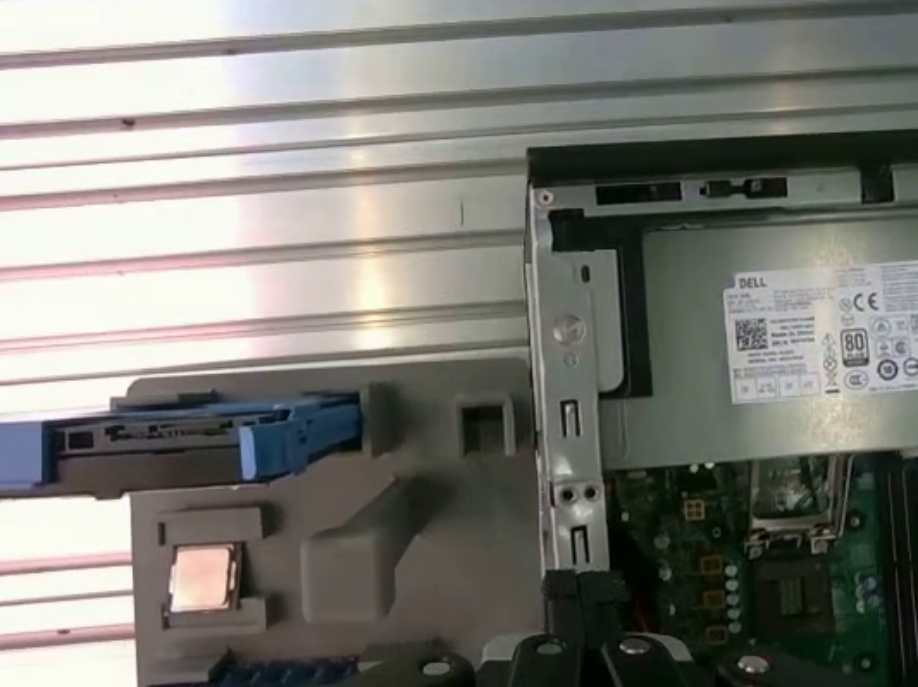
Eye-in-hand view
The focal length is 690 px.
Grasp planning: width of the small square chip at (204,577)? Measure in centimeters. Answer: I'd say 3.5 centimeters.
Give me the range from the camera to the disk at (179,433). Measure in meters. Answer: The disk at (179,433) sits about 0.221 meters away.
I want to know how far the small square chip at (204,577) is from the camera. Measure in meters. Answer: The small square chip at (204,577) sits about 0.353 meters away.
